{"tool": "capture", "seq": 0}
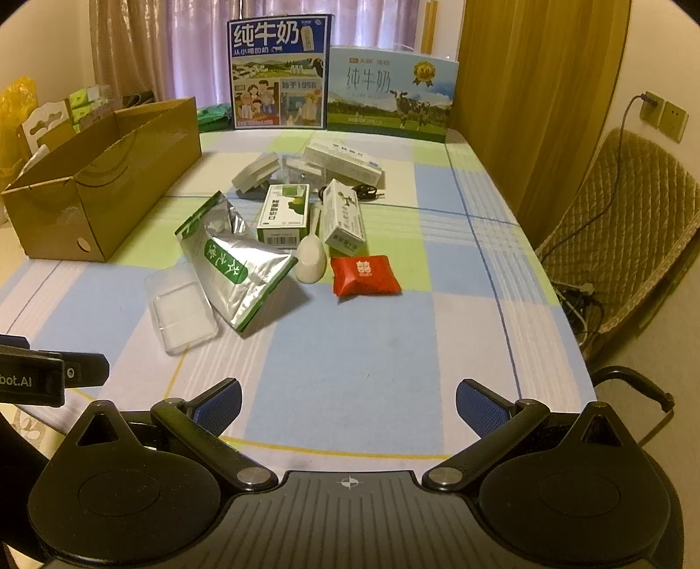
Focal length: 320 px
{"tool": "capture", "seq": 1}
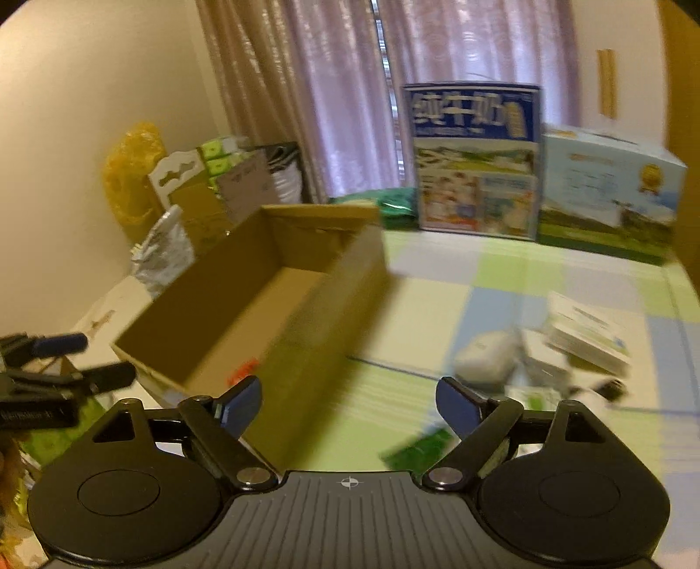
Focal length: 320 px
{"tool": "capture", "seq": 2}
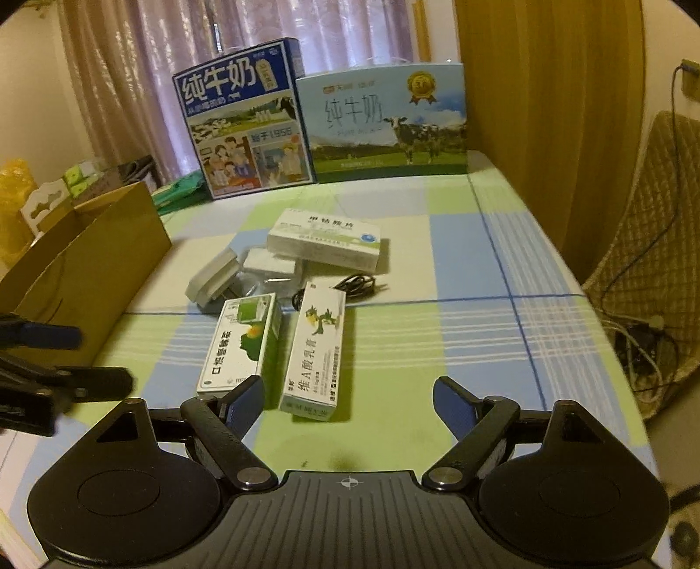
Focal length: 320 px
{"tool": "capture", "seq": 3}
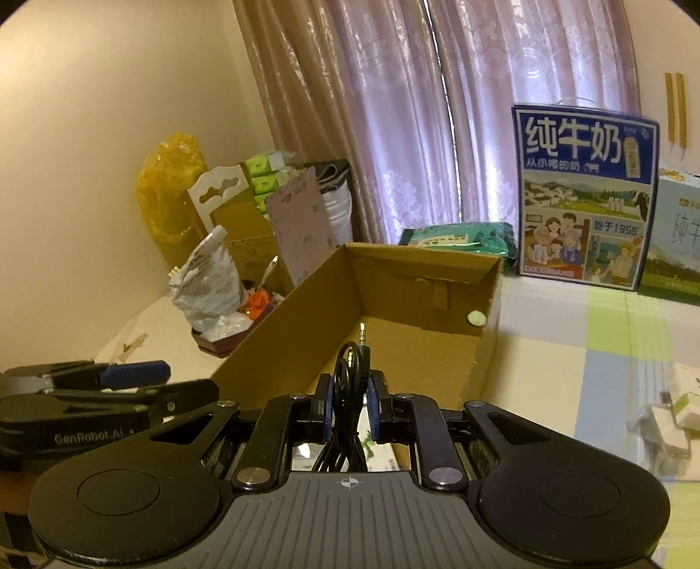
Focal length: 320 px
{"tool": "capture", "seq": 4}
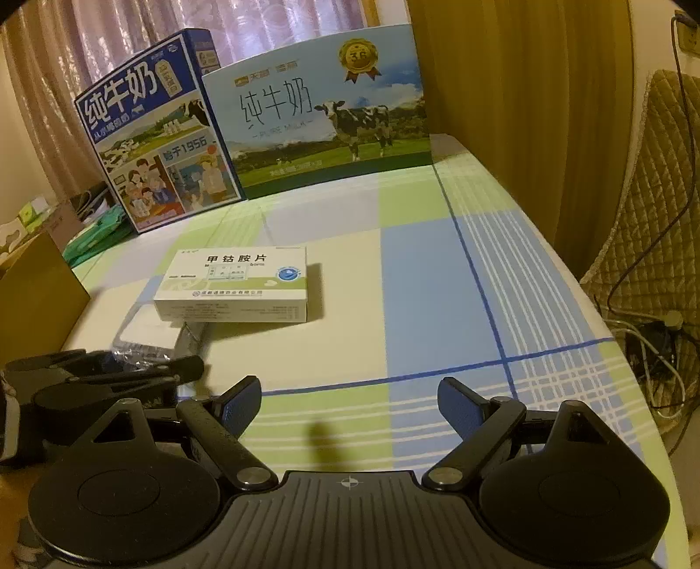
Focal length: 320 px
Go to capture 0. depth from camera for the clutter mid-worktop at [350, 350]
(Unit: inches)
Estimated at 11.2 inches.
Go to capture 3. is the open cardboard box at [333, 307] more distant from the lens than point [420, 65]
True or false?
false
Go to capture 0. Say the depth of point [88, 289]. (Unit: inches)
12.2 inches or so.
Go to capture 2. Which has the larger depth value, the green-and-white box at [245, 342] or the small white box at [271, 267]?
It would be the small white box.
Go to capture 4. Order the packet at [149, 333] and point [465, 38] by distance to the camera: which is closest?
The packet at [149, 333], it seems.
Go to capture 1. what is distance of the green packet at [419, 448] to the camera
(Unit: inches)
10.6 inches, roughly.
